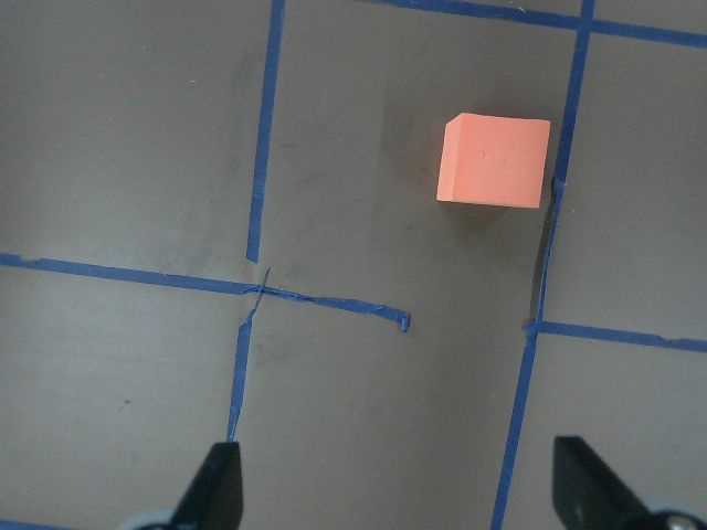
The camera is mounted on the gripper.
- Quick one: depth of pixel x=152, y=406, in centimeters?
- 43.7 centimeters.
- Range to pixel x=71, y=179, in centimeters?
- 41.0 centimeters.
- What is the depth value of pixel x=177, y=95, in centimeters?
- 40.1 centimeters.
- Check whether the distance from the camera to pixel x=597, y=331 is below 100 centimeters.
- Yes.
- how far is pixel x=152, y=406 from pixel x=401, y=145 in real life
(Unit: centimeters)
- 30.2 centimeters.
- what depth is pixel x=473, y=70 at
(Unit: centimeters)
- 39.7 centimeters.
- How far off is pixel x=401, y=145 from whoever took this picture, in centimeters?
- 40.6 centimeters.
